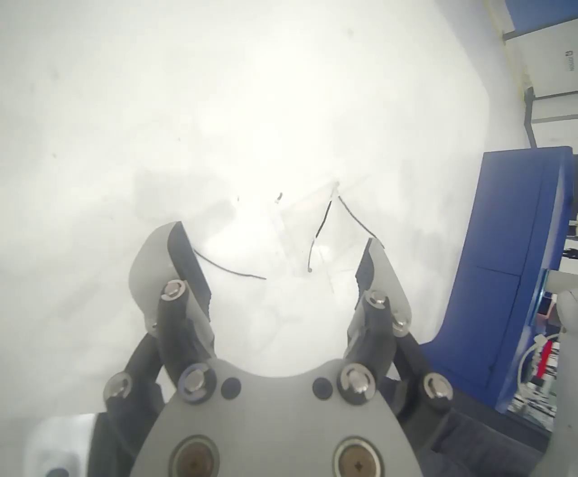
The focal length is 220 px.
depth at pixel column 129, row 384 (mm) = 68
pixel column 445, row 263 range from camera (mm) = 454
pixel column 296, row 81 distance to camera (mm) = 207
